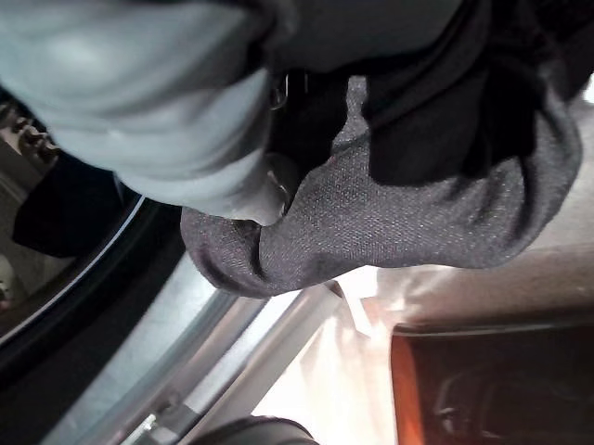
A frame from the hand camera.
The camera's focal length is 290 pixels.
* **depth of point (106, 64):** 49 millimeters
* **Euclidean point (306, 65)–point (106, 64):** 53 millimeters
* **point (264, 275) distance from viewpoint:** 111 millimeters
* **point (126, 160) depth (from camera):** 71 millimeters
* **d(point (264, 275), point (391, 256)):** 46 millimeters
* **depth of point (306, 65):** 82 millimeters
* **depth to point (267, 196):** 87 millimeters
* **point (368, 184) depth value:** 89 millimeters
